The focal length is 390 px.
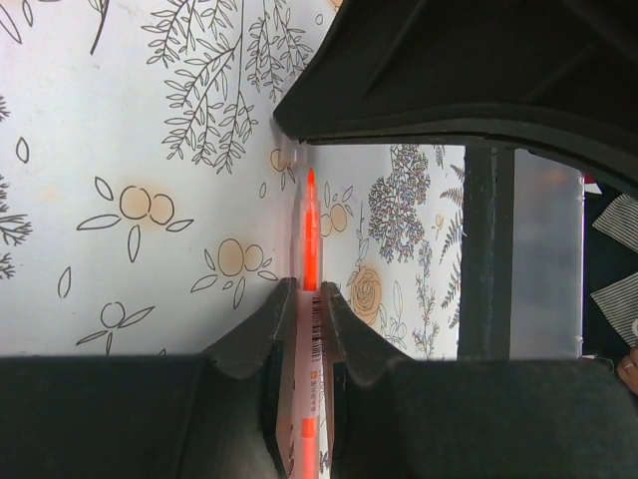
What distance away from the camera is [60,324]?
0.10m

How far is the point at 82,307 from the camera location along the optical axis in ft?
0.33

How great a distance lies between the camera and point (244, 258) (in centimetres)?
13.9

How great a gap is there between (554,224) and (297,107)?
502mm

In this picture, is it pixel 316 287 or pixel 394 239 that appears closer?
pixel 316 287

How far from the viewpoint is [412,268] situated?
0.23 meters

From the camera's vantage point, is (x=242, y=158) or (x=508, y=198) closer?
(x=242, y=158)

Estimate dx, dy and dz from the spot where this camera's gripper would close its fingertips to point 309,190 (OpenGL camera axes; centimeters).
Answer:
(0.1, 4.0, -1.1)

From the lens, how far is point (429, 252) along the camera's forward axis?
243mm

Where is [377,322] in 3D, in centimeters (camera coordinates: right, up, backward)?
(3.4, -4.1, -20.0)

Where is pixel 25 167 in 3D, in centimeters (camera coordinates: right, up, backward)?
(-6.8, 1.8, -9.2)

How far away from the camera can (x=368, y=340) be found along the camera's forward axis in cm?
8.9

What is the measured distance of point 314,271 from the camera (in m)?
0.15

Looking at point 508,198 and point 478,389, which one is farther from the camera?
point 508,198

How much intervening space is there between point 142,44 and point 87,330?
3.22 inches

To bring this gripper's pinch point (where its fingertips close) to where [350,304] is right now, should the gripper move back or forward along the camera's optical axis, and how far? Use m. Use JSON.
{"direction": "forward", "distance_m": 0.035}

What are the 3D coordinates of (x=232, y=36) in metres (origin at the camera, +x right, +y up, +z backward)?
(-0.027, 0.072, -0.136)

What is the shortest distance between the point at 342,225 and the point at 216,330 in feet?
0.25

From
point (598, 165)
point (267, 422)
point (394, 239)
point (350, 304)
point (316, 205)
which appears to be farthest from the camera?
point (394, 239)

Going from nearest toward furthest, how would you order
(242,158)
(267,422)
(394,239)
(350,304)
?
(267,422) < (242,158) < (350,304) < (394,239)

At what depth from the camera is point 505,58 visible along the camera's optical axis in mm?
95

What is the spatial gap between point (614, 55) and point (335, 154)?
0.369 ft

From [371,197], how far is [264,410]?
5.90 inches

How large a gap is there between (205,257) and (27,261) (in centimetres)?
4.9

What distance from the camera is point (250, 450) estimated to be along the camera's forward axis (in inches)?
2.40

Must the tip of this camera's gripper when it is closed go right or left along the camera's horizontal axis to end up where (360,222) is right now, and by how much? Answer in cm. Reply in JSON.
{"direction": "right", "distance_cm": 2.5}

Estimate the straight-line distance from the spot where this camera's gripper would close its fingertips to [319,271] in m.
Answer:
0.01
